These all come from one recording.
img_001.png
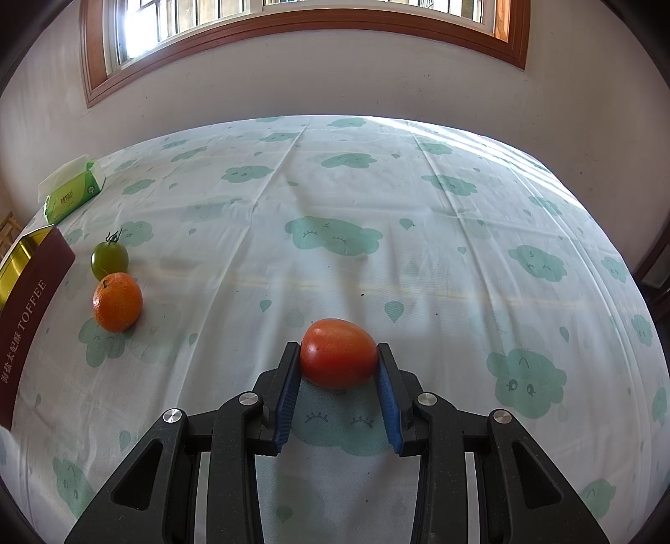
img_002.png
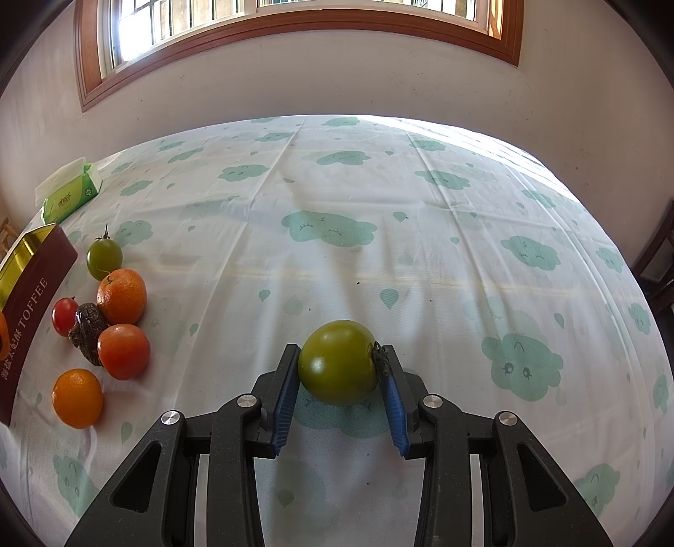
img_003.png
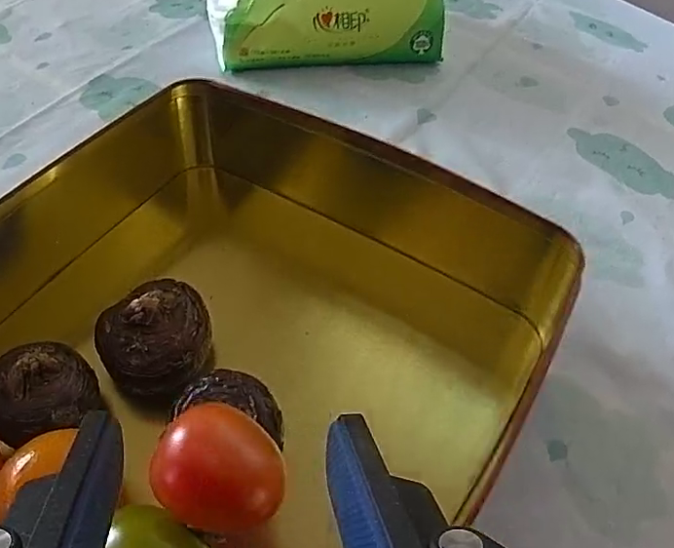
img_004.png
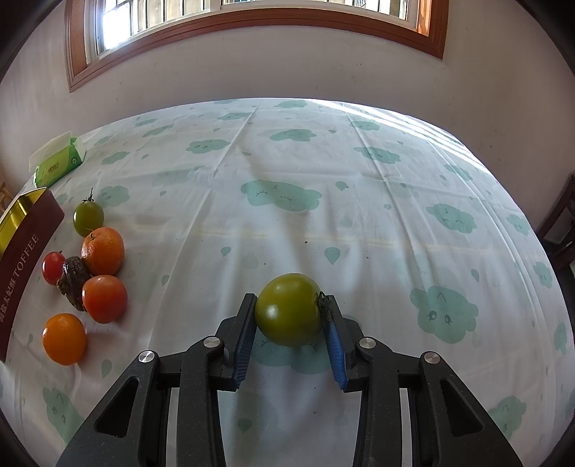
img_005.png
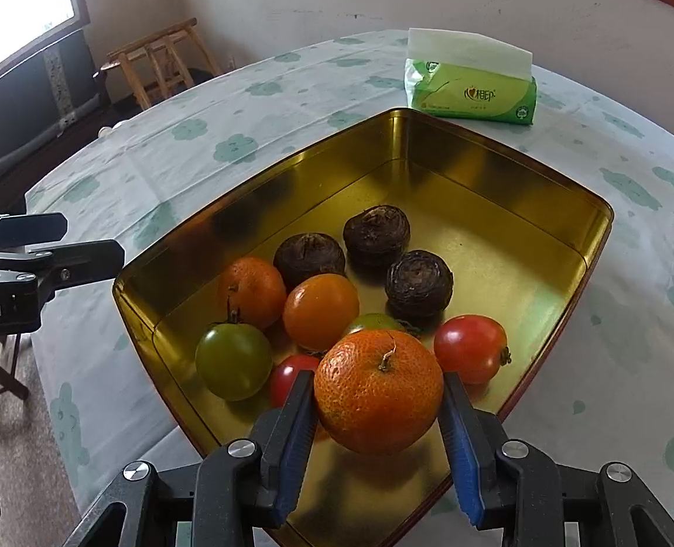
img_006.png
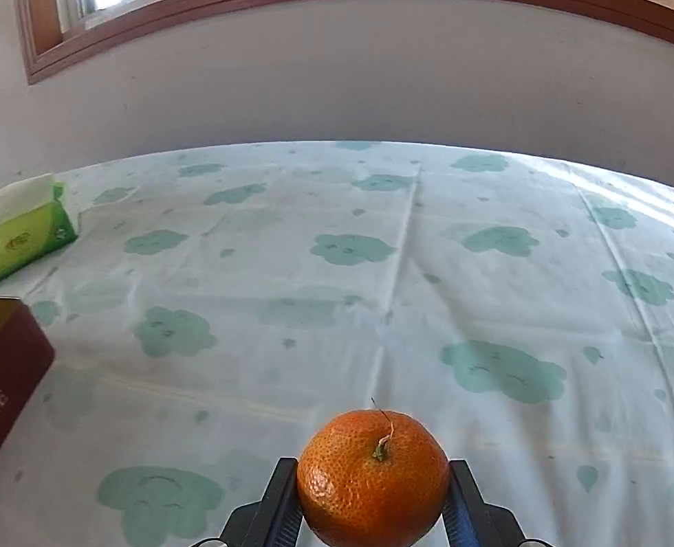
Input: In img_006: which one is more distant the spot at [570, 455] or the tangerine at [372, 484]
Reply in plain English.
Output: Of the spot at [570, 455] and the tangerine at [372, 484], the one farther from the camera is the spot at [570, 455].
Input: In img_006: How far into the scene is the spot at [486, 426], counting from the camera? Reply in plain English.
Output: In camera coordinates, the spot at [486, 426] has a depth of 18.5 cm.
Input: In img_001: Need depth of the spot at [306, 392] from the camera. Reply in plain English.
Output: The spot at [306, 392] sits 11.6 cm from the camera.
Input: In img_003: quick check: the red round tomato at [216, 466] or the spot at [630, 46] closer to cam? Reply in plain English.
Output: Depth-wise, of the red round tomato at [216, 466] and the spot at [630, 46], the nearer is the red round tomato at [216, 466].
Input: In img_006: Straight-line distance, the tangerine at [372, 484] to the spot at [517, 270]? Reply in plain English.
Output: The distance from the tangerine at [372, 484] to the spot at [517, 270] is 24.2 cm.
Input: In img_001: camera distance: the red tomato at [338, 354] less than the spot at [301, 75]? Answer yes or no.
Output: Yes.
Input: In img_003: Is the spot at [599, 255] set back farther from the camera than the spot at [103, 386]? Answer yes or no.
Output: Yes.
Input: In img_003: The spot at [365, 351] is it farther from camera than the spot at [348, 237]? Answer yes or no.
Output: No.
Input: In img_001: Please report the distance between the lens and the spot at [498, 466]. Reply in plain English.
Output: The photo places the spot at [498, 466] at a depth of 4.5 cm.
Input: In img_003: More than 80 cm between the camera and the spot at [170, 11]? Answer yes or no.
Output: No.
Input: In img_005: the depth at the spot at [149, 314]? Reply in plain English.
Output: The spot at [149, 314] is at a depth of 19.2 cm.
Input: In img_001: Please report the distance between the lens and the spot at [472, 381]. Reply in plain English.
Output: The z-distance from the camera to the spot at [472, 381] is 11.7 cm.
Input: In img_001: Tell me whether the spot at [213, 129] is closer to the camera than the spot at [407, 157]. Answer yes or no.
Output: No.
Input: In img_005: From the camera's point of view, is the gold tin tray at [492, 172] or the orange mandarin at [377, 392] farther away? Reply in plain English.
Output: Between the gold tin tray at [492, 172] and the orange mandarin at [377, 392], the one that lies farther from the camera is the gold tin tray.
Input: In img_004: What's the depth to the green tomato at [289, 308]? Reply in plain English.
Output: The scene depth at the green tomato at [289, 308] is 9.6 cm.
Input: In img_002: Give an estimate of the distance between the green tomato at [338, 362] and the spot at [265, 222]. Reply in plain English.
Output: Straight-line distance, the green tomato at [338, 362] to the spot at [265, 222]: 14.4 cm.
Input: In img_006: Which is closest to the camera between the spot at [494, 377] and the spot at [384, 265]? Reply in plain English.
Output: Weighing the spot at [494, 377] against the spot at [384, 265] for camera distance, the nearer is the spot at [494, 377].
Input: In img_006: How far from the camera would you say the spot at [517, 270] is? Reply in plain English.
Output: Relative to the camera, the spot at [517, 270] sits at a depth of 29.0 cm.
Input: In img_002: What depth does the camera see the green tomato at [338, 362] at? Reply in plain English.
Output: The camera sees the green tomato at [338, 362] at a depth of 9.6 cm.
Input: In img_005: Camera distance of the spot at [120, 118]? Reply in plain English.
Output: The spot at [120, 118] sits 182.3 cm from the camera.
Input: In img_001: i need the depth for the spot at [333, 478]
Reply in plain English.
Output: From the lens, the spot at [333, 478] is about 8.9 cm away.
